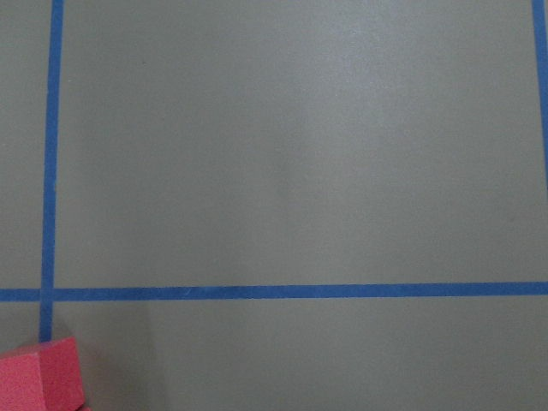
From the viewpoint of this photo, the point at (175,153) is 31.5 cm away.
From the look of it, the point at (158,55) is 32.3 cm from the camera.
The direct distance between the point at (116,372) and the point at (509,366) works out to 29.6 cm.
A string stretched from the point at (512,254) to the point at (175,153) would measure 27.4 cm.
Along the camera's viewing axis, the point at (116,372) is 29.9 cm out.
